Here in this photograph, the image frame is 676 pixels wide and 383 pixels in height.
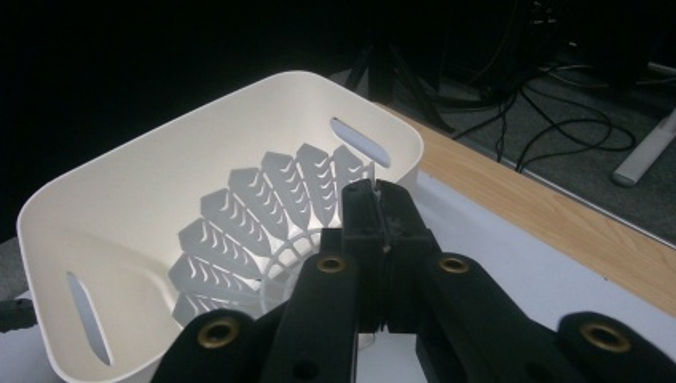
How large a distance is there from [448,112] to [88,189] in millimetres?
1508

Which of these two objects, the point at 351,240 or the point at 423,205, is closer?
the point at 351,240

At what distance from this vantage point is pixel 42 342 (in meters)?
0.328

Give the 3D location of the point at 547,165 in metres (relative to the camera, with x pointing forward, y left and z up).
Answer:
(1.293, -0.790, 0.095)

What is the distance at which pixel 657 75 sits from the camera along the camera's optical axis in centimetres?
154.3

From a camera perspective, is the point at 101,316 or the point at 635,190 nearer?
the point at 101,316

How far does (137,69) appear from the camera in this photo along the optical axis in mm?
1073

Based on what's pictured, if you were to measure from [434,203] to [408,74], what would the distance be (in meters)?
1.156

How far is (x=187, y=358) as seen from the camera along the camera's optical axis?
52 millimetres

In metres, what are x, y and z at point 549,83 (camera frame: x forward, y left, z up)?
(1.635, -1.007, 0.506)

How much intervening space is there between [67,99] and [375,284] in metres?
1.252

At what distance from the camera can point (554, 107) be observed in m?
1.516

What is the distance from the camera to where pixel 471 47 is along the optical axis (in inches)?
54.44

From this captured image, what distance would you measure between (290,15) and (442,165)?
1067 millimetres

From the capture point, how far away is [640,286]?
33.8 cm

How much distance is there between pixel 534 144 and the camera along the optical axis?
4.513 feet

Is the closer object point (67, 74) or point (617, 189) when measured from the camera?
point (67, 74)
